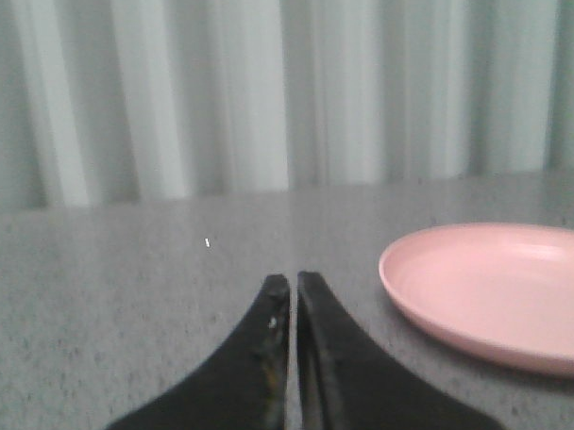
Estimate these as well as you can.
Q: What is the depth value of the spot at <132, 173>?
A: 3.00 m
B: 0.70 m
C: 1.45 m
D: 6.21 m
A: B: 0.70 m
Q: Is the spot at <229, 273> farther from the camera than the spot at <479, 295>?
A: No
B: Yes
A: B: Yes
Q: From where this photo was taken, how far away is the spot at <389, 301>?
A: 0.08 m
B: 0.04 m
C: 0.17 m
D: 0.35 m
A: D: 0.35 m
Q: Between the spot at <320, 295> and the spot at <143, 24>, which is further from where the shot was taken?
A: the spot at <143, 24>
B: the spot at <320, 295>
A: A: the spot at <143, 24>
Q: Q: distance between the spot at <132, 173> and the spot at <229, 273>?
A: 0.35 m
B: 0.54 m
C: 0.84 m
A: A: 0.35 m
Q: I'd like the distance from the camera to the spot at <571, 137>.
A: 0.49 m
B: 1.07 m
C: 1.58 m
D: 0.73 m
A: D: 0.73 m
